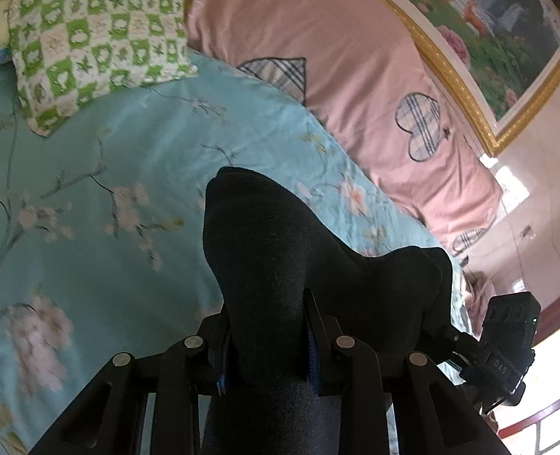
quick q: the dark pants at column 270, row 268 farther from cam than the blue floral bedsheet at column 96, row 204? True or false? False
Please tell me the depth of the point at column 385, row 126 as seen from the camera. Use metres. Around 0.53 m
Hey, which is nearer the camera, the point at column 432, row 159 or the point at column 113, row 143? The point at column 113, row 143
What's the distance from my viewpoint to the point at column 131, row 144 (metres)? Around 0.24 m
